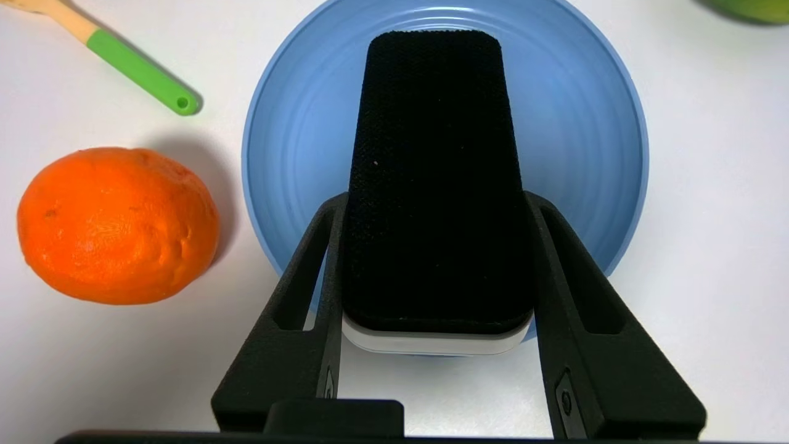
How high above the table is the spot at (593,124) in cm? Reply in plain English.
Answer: It's 1.6 centimeters up.
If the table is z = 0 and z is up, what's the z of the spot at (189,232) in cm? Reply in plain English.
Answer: Its height is 4.8 centimeters.
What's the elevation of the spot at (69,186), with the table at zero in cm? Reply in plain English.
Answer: Its height is 7.4 centimeters.
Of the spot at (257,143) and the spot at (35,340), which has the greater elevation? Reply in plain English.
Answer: It's the spot at (257,143).
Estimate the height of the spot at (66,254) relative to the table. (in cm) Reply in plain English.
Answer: Its height is 7.2 centimeters.
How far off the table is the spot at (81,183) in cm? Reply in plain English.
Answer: It's 7.3 centimeters up.
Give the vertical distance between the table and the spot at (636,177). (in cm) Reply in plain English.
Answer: Its height is 2.7 centimeters.
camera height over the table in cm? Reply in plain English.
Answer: It's 22.5 centimeters up.
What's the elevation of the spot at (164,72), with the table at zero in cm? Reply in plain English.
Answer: Its height is 0.0 centimeters.
